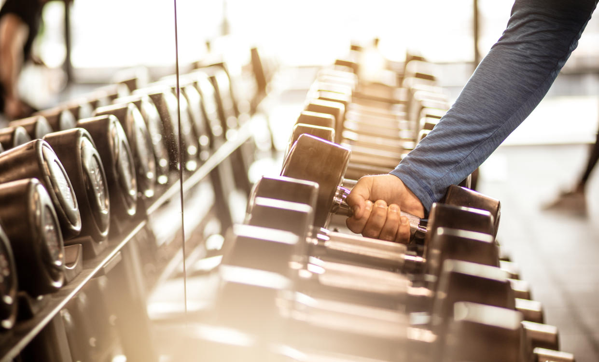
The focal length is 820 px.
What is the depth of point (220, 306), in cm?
78.0
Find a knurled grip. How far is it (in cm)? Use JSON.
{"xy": [348, 211], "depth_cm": 106.9}
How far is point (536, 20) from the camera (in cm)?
104.6
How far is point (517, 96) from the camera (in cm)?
107.4
